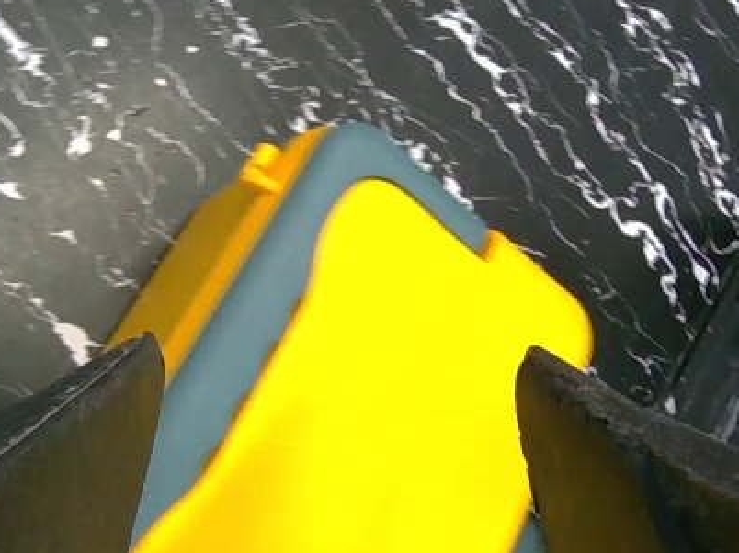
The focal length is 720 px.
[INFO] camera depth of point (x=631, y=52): 57.9 centimetres
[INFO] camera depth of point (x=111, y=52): 36.7 centimetres
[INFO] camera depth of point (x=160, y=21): 38.2 centimetres
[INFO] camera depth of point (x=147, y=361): 14.1 centimetres
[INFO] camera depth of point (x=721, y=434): 59.6 centimetres
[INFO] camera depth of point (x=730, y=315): 61.5 centimetres
